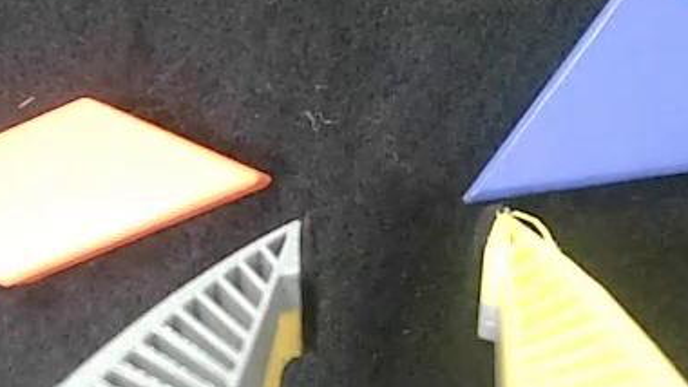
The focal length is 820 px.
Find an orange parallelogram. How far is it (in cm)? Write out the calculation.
Position in the image: (55, 190)
Edge pixels: (29, 122), (84, 260)
Span in pixels = √((84 − 29)² + (260 − 122)²) = 149 px
Real span ≈ 2.9 cm
Depth = focal length × real span / span in pixels = 820 × 2.9 / 149 = 16.0 cm
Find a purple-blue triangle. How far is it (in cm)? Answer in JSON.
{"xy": [679, 100], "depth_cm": 12.9}
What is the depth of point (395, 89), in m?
0.15
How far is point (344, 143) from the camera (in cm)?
14.9
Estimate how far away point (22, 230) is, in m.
0.15
